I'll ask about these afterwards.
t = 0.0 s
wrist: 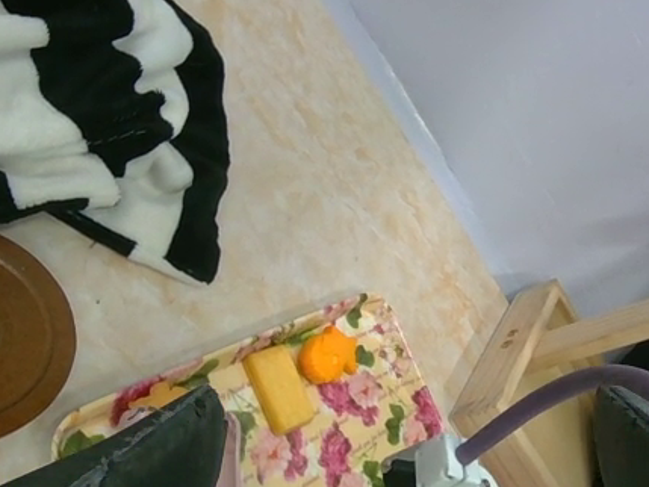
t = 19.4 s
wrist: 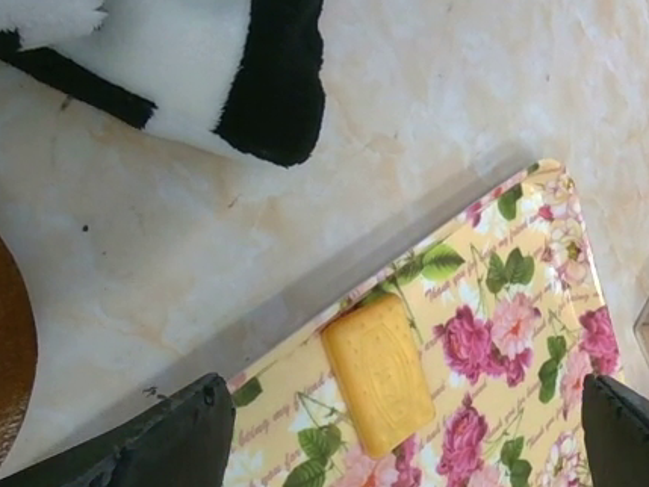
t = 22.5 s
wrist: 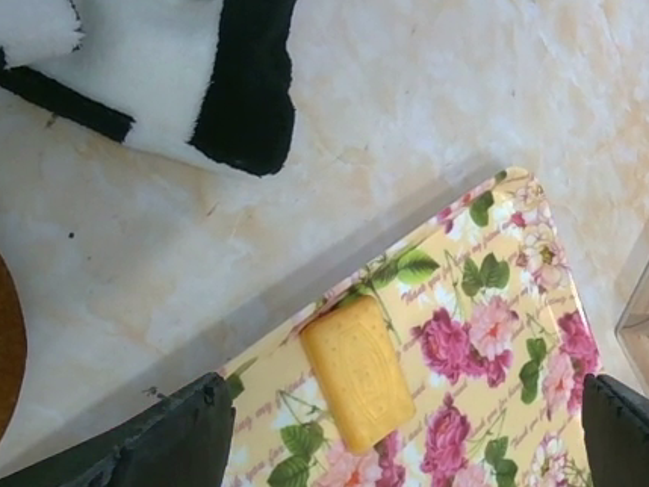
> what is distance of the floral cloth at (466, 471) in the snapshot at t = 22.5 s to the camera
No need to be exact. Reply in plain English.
The distance from the camera to the floral cloth at (466, 471) in the snapshot at t = 22.5 s is 0.31 m.
